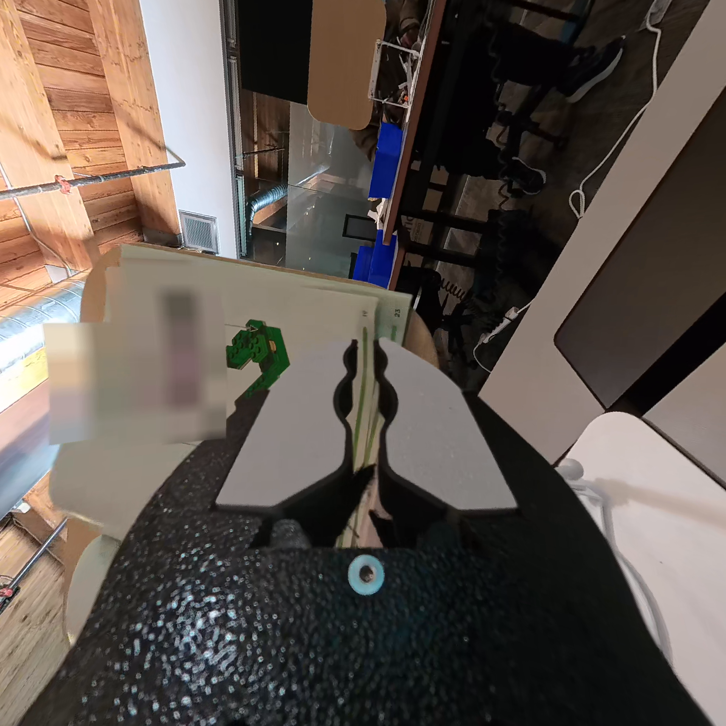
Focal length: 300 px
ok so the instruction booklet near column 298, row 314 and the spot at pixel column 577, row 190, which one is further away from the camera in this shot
The spot at pixel column 577, row 190 is the farther one.

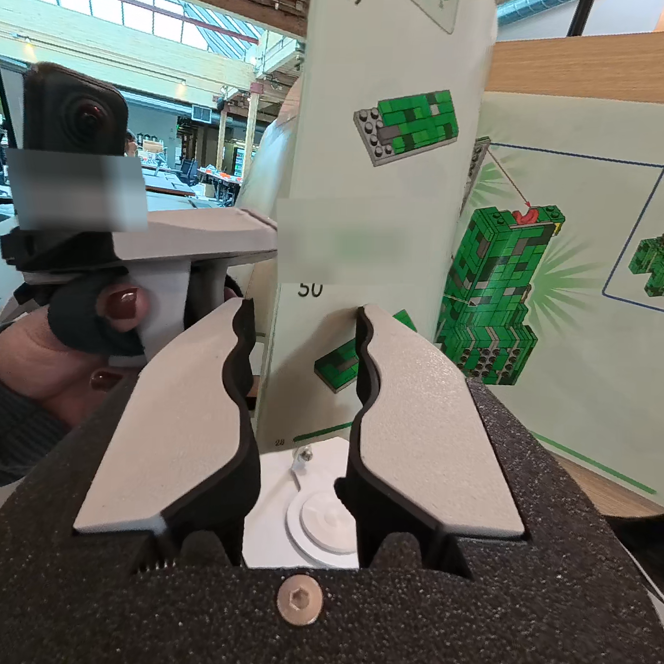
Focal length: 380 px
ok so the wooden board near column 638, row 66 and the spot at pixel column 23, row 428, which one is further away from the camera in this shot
The wooden board near column 638, row 66 is the farther one.

